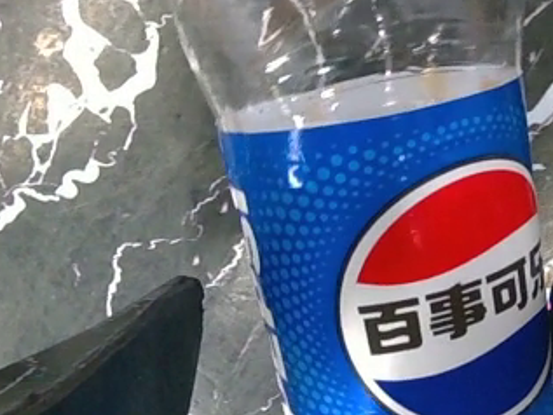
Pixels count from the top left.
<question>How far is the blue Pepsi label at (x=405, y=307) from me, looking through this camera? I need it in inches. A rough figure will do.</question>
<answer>4 inches</answer>
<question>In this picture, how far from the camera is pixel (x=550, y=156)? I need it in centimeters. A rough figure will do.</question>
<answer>16 centimeters</answer>
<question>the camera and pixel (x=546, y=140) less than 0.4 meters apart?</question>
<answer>Yes</answer>
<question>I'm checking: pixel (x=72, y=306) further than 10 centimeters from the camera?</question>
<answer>Yes</answer>
